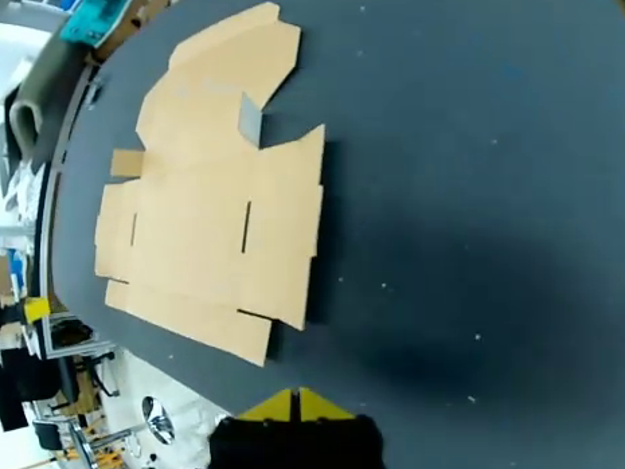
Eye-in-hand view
Is the gap between the camera and the spot at pixel (377,307) smaller than 20 inches?
1. Yes
2. No
1.
Compute the depth of the box near (214,227) in camera coordinates.
1. 4.4 inches
2. 9.7 inches
2.
Tell me which of the spot at pixel (293,212) and the spot at pixel (129,168) sits nearer to the lens.
1. the spot at pixel (293,212)
2. the spot at pixel (129,168)
1.
